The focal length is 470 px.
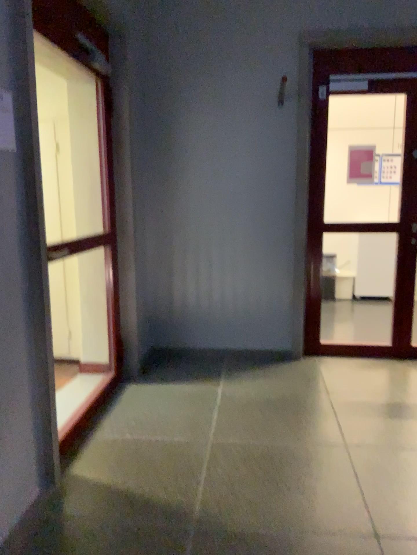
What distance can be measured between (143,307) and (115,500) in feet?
6.65

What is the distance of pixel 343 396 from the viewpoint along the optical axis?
3.03m

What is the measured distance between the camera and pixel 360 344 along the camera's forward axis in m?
3.95

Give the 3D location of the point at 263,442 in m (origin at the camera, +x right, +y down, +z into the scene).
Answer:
(0.30, 0.92, 2.49)

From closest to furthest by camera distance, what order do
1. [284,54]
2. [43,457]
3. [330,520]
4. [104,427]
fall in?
[330,520], [43,457], [104,427], [284,54]

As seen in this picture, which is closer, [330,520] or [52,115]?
[330,520]

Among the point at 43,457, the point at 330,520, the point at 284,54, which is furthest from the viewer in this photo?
the point at 284,54

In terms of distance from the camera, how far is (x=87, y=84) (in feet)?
10.5

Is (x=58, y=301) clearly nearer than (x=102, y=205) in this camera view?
No

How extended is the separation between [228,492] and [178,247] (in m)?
2.10

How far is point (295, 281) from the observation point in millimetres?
3721

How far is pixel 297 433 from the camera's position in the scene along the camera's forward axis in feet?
8.46

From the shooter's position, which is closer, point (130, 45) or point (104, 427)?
point (104, 427)

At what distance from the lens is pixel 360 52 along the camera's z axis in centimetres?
344

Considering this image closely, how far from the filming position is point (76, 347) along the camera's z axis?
11.8ft

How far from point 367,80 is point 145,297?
7.91 ft

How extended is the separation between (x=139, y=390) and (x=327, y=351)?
5.33 ft

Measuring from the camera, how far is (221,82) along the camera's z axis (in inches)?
139

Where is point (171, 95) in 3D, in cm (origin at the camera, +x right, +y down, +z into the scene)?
(-28, -136, 359)

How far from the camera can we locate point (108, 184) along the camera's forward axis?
3.19 metres

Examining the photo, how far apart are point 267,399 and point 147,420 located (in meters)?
0.79

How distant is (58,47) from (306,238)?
7.30 feet

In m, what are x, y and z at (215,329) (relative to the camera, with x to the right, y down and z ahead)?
(0.06, 0.48, 3.86)
